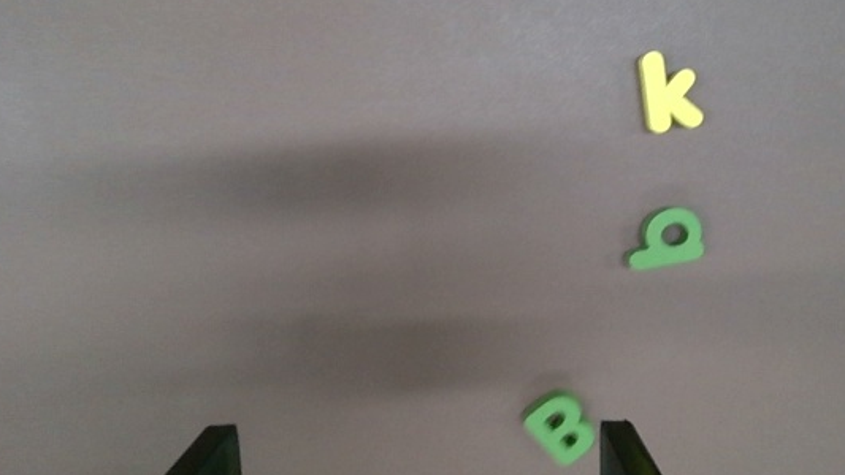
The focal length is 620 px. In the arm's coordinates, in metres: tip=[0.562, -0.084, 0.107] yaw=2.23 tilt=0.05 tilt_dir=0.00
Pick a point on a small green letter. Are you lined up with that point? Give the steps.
Small green letter: pixel (555, 420)
Spot straight below the gripper: (442, 301)
Error right in the image: about 0.052 m
Error up in the image: about -0.058 m
Image right, in the arm's axes = (cos(yaw), sin(yaw)) = (cos(2.23), sin(2.23)) = (-0.612, 0.790)
Image up, in the arm's axes = (-sin(yaw), cos(yaw)) = (-0.790, -0.612)
Move = error right * image right + error up * image up = 0.052 * (-0.612, 0.790) + (-0.058) * (-0.790, -0.612) = (0.014, 0.077) m
Target = tip + move = (0.562, -0.084) + (0.014, 0.077) = (0.576, -0.007) m
Distance to move = sqrt(0.014^2 + 0.077^2) = 0.078 m
Lined up (within 0.02 m)? 0.078 >= 0.02, so no
